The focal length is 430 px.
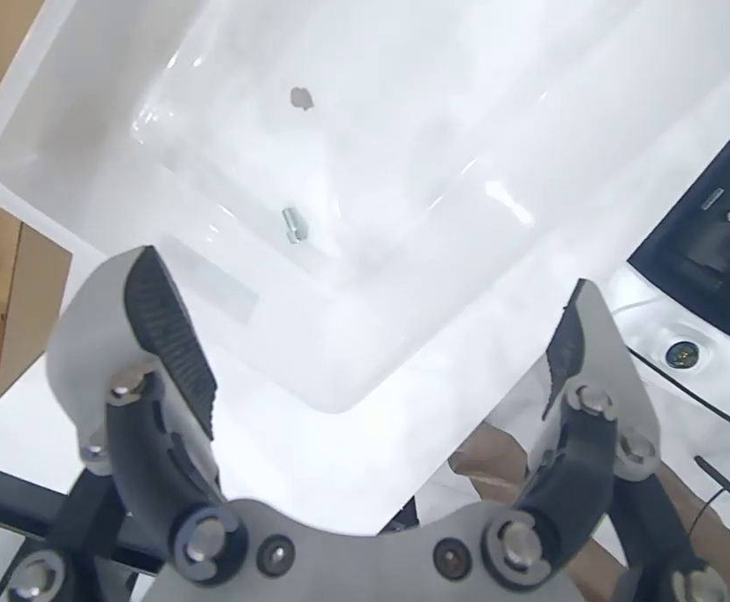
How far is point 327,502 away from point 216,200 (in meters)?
0.31

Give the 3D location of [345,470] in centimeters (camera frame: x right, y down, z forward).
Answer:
(-1.8, 15.7, 40.4)

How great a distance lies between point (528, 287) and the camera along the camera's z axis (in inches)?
12.20

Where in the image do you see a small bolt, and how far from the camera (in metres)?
[293,225], 0.269 metres

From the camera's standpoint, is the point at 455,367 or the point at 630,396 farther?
the point at 455,367

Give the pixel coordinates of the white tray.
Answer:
(51, 26)

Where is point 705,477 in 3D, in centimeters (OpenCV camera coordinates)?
(111.3, 58.1, 139.8)

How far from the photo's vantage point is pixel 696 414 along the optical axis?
4.114 ft

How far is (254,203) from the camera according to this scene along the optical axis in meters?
0.26

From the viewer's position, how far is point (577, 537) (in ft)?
0.23

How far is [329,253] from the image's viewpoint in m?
0.28

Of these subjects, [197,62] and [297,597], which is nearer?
[297,597]

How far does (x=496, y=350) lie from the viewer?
13.26 inches

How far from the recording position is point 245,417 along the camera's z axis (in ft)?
1.17

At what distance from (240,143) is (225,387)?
191mm

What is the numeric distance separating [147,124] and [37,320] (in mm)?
153

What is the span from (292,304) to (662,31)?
0.870 feet

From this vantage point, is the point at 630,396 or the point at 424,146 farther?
the point at 424,146

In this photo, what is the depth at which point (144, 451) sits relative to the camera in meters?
0.08
